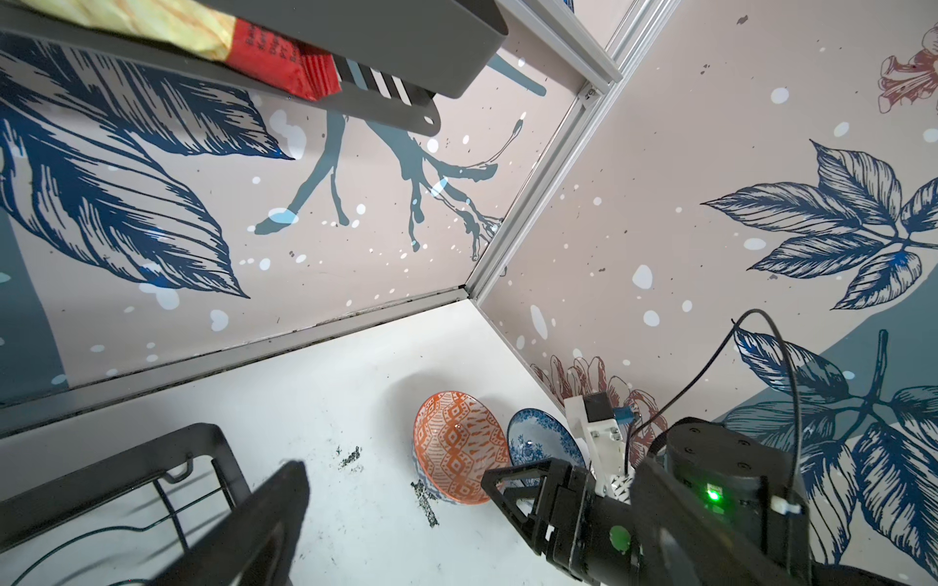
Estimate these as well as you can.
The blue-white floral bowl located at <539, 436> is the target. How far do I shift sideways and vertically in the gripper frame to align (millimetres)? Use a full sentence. The gripper should go 100 mm to the right and 280 mm down.
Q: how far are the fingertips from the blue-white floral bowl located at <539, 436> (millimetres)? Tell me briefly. Close to 388 mm.
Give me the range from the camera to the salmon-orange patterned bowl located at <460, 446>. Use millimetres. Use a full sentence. The salmon-orange patterned bowl located at <460, 446> sits about 409 mm away.
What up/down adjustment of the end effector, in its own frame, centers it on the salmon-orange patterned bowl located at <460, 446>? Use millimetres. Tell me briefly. Move 263 mm down.
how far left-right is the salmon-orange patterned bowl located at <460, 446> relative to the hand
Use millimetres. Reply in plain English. Roughly 4 mm to the left for the salmon-orange patterned bowl located at <460, 446>.
